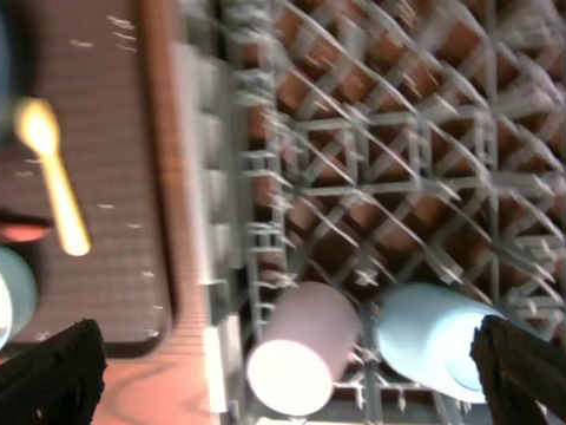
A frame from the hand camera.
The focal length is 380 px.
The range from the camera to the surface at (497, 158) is 30 cm.
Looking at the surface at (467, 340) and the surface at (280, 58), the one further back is the surface at (280, 58).
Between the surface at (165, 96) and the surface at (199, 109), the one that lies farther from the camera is the surface at (165, 96).
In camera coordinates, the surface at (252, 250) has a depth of 34 cm.
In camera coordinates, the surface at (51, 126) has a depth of 37 cm.
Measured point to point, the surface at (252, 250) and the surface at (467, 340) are 18 cm apart.
